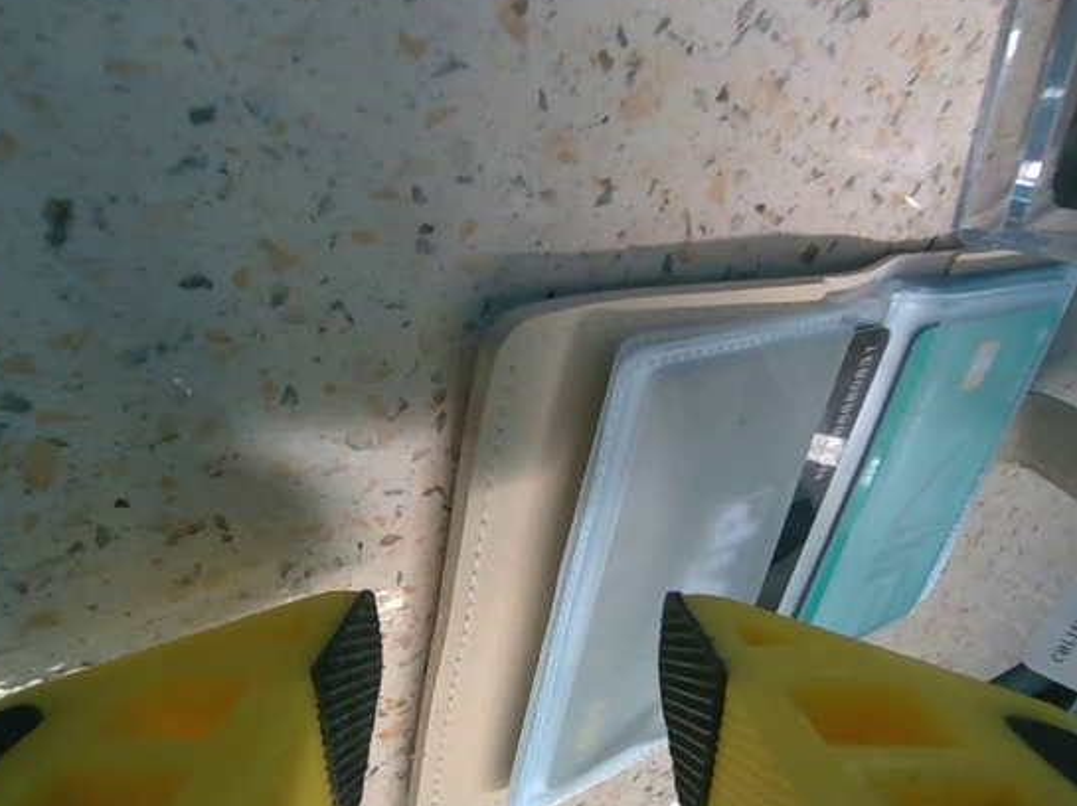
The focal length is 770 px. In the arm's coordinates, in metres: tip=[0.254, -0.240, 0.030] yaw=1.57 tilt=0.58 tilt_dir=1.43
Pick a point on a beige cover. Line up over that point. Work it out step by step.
Beige cover: at (542, 368)
Going straight down, the gripper lands at: (452, 544)
Offset right in the picture ≈ 0.015 m
Offset up in the picture ≈ 0.024 m
Picture right, in the arm's axes = (cos(yaw), sin(yaw)) = (cos(1.57), sin(1.57)) = (0.001, 1.000)
Picture up, in the arm's axes = (-sin(yaw), cos(yaw)) = (-1.000, 0.001)
Move = offset right × picture right + offset up × picture up = 0.015 × (0.001, 1.000) + 0.024 × (-1.000, 0.001) = (-0.024, 0.015) m
New position = tip + move = (0.254, -0.240) + (-0.024, 0.015) = (0.230, -0.225) m
Length of the move = √((-0.024)² + 0.015²) = 0.028 m
Lined up to begin with (within 0.02 m)? 0.028 ≥ 0.02, so no
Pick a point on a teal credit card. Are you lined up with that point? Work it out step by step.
Teal credit card: at (969, 370)
Going straight down, the gripper lands at: (452, 544)
Offset right in the picture ≈ 0.108 m
Offset up in the picture ≈ -0.003 m
Picture right, in the arm's axes = (cos(yaw), sin(yaw)) = (cos(1.57), sin(1.57)) = (0.001, 1.000)
Picture up, in the arm's axes = (-sin(yaw), cos(yaw)) = (-1.000, 0.001)
Move = offset right × picture right + offset up × picture up = 0.108 × (0.001, 1.000) + (-0.003) × (-1.000, 0.001) = (0.003, 0.108) m
New position = tip + move = (0.254, -0.240) + (0.003, 0.108) = (0.257, -0.132) m
Length of the move = √(0.003² + 0.108²) = 0.108 m
Lined up (within 0.02 m)? 0.108 ≥ 0.02, so no
